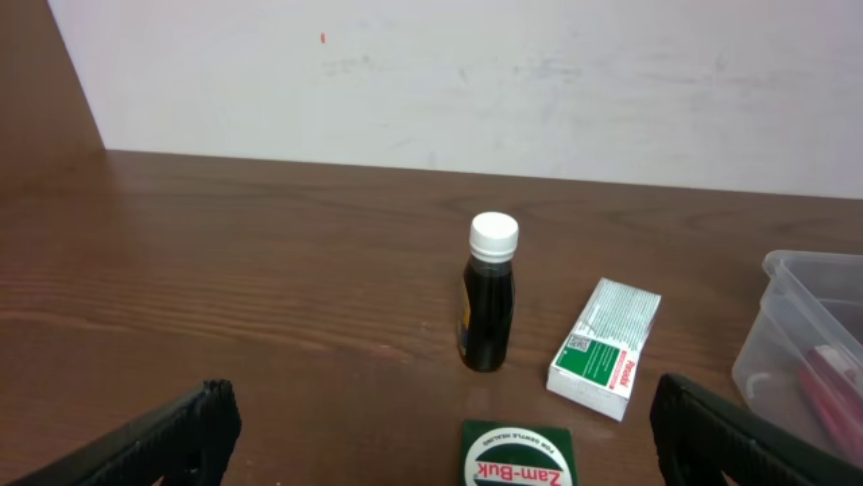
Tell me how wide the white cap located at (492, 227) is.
28 millimeters

